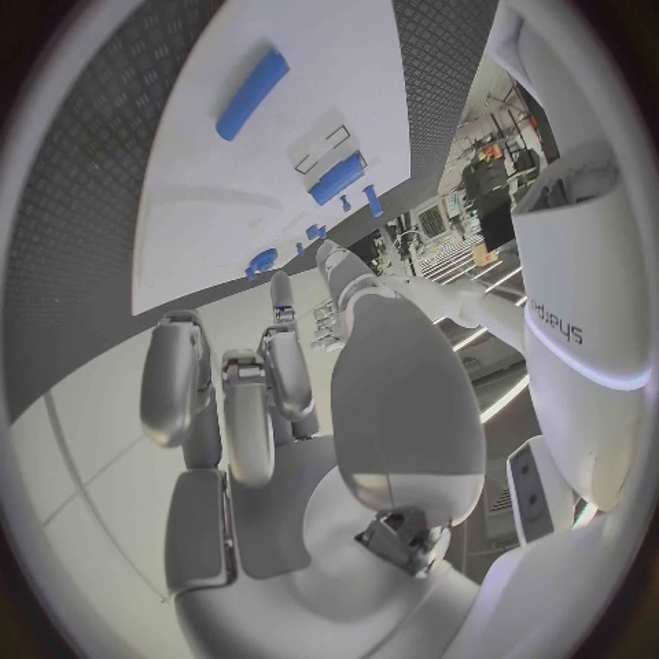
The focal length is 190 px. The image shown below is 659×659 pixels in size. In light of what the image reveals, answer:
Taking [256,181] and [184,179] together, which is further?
[256,181]

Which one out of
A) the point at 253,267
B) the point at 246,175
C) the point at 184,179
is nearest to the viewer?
the point at 184,179

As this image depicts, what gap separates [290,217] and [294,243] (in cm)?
12.3

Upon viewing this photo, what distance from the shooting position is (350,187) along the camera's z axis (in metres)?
0.252

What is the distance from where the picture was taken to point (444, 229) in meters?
2.118

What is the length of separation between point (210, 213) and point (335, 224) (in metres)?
0.300

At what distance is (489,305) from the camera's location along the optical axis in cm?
39.5

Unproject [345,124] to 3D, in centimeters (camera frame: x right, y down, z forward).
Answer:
(2.0, -15.2, 13.1)

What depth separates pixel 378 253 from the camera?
67.14 inches

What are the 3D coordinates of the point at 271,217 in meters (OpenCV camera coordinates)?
(-0.073, -0.125, 0.234)

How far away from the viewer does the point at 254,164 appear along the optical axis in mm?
131

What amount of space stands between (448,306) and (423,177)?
28.2 cm

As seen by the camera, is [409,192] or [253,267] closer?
[253,267]

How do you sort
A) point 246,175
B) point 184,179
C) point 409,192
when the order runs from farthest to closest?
1. point 409,192
2. point 246,175
3. point 184,179

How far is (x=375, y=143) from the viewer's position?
0.173 metres

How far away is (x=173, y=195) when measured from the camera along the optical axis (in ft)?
0.338

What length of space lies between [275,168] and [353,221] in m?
0.353

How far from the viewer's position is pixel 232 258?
0.280 meters

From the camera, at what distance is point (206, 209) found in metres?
0.143

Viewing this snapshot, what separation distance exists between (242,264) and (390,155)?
29.4cm

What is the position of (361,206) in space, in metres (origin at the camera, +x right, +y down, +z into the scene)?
(0.082, -0.209, 0.357)

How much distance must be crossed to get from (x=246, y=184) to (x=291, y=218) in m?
0.126

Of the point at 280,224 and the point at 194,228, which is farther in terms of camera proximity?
the point at 280,224
